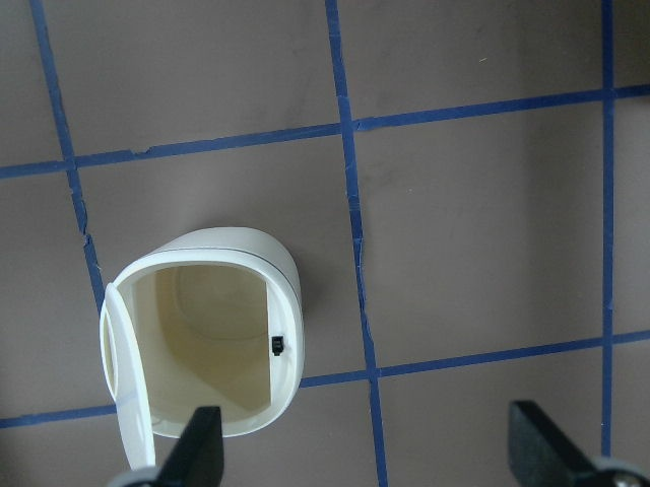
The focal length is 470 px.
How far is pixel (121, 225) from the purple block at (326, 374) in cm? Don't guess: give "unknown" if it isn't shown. unknown
What's the length of the vector from pixel (327, 337) to pixel (501, 20) in cm? 32.4 centimetres or so.
Give a pixel on the trash can, and its distance along the optical axis in cm. Don't guess: give "unknown" if it isn't shown. (245, 246), 32.4 centimetres
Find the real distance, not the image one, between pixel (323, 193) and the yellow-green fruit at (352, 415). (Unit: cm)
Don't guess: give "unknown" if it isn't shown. unknown
How far are pixel (99, 180) and pixel (218, 353) from each other in cm? That's roughly 18.7 centimetres.
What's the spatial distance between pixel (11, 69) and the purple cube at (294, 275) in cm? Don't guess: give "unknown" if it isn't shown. unknown
